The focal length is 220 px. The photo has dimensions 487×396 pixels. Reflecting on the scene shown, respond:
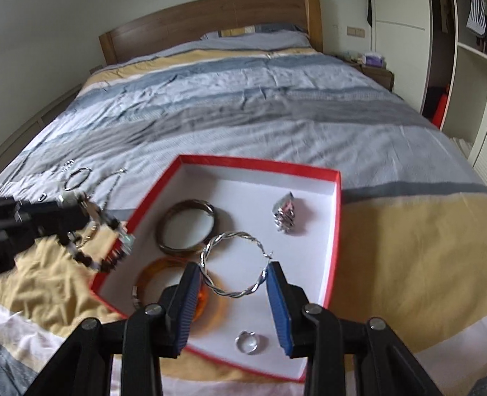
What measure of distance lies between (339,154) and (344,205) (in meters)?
0.102

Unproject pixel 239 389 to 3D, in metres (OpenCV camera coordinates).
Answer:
(-0.001, 0.143, 0.119)

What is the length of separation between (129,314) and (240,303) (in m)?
0.113

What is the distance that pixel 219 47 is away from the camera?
3.958 ft

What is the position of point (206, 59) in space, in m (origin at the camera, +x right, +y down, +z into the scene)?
(-0.207, -0.816, 1.101)

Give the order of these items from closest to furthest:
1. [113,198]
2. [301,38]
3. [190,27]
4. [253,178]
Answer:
[253,178] < [113,198] < [301,38] < [190,27]

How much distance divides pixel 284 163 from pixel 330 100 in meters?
0.347

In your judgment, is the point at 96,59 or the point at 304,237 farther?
the point at 96,59

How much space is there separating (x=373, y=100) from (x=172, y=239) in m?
0.566

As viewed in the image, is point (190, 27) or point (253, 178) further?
point (190, 27)

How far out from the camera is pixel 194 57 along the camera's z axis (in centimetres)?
114.3

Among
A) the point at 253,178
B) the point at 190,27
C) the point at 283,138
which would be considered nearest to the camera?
the point at 253,178

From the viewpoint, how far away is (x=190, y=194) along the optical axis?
0.282m

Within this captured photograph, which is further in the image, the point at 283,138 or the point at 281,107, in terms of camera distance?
the point at 281,107

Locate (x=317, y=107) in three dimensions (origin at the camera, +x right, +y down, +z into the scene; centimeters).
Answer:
(16.3, -20.2, 44.1)

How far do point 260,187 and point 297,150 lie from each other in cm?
9.2

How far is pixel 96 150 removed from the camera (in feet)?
1.433

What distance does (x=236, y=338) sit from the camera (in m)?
0.159

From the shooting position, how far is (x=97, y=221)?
0.130 meters

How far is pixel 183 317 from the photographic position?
75 millimetres

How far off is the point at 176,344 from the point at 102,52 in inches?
93.38

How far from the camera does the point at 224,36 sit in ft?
4.347

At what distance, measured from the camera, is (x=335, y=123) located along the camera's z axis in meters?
0.375
